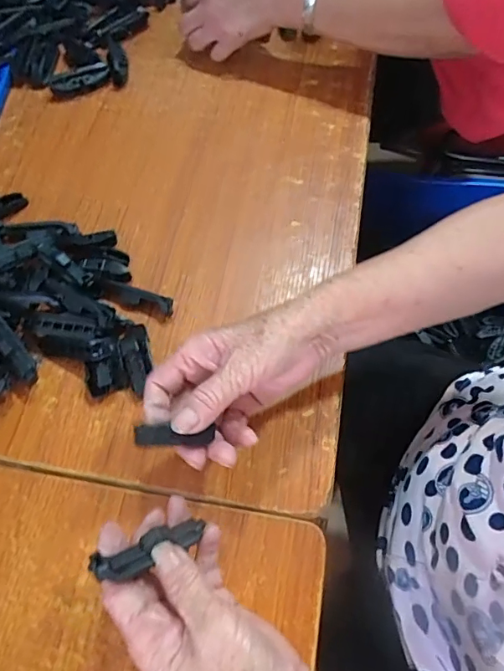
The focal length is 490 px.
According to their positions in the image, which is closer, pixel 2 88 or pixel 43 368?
pixel 43 368

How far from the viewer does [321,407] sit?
0.406 metres

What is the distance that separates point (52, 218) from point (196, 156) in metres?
0.166

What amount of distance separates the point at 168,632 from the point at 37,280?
32.2 centimetres

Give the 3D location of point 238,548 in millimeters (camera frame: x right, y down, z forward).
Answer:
(-10, 159, 362)

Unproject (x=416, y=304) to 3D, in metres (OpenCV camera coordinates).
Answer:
(0.116, -0.022, 0.342)

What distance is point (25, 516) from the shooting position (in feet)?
1.220

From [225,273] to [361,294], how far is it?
0.162m

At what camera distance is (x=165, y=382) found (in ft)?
1.068

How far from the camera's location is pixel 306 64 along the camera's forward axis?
59.8 centimetres

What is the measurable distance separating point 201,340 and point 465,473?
213 mm

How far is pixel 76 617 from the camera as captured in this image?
13.55 inches

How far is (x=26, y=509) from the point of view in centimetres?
37.4

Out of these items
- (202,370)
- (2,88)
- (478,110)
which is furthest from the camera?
(478,110)

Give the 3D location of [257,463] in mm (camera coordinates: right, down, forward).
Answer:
(4, 102, 388)

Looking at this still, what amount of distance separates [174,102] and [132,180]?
0.130 metres

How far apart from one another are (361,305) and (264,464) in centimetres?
14.9

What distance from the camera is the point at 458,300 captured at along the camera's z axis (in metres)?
0.353

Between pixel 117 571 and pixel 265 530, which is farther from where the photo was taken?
pixel 265 530

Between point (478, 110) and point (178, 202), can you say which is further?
point (478, 110)

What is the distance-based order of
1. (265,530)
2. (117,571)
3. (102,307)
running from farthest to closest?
(102,307) > (265,530) > (117,571)

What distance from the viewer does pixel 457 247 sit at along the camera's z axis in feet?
1.144

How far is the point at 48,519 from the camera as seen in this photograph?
0.372 meters
